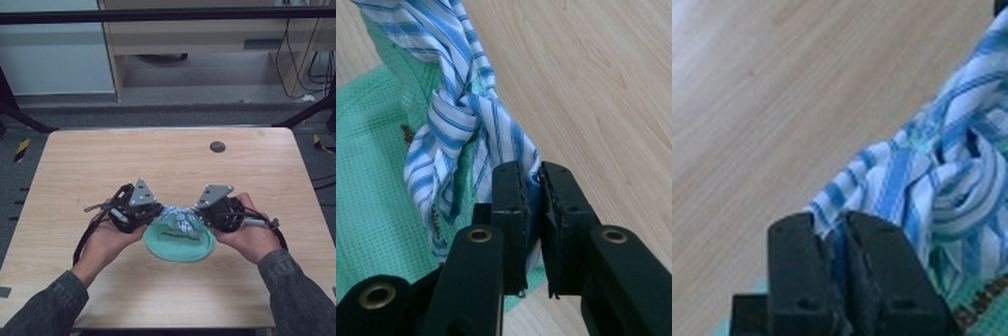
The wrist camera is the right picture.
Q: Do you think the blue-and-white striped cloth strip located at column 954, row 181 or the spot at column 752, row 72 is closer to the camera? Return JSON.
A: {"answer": "blue-and-white striped cloth strip located at column 954, row 181"}
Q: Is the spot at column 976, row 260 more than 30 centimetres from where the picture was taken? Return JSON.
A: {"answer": false}
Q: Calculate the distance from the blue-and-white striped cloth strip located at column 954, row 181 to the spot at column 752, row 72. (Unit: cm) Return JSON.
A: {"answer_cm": 17.0}
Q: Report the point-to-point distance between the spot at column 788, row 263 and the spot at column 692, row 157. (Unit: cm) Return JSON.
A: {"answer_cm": 17.9}
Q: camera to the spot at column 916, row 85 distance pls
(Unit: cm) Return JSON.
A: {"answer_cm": 27.4}
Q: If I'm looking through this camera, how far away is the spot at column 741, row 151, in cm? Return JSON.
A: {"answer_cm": 25.8}
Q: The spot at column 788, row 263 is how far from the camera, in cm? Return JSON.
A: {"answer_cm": 9.0}
